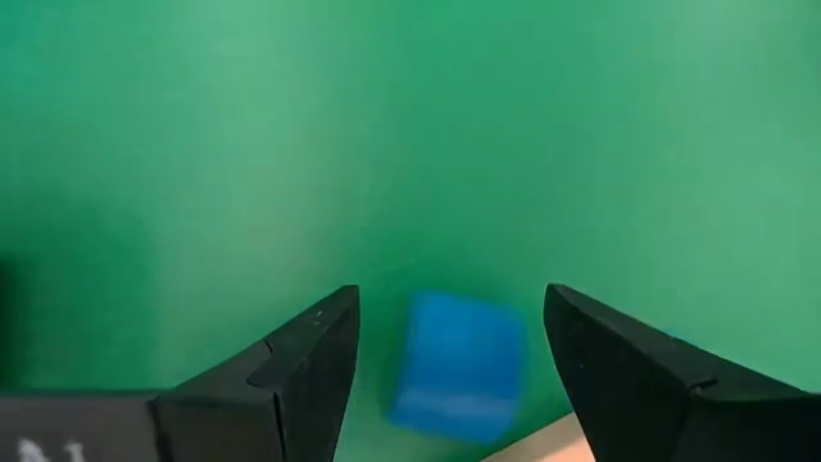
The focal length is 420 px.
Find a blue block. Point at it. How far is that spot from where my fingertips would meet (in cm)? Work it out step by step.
Where the fingertips would meet: at (452, 308), depth ≈ 11.0 cm
Blue block: at (461, 366), depth ≈ 11.9 cm
Forward = object depth - fingertip depth = 11.9 - 11.0 = 0.9 cm
Right of the fingertips ≈ 0.3 cm
Down from the fingertips ≈ 1.8 cm
Straight-line distance = sqrt(forward^2 + right^2 + down^2) = sqrt(0.9^2 + 0.3^2 + 1.8^2) = 2.0 cm
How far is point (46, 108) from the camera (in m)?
0.120
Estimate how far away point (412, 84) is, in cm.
13.5
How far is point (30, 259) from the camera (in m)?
0.117
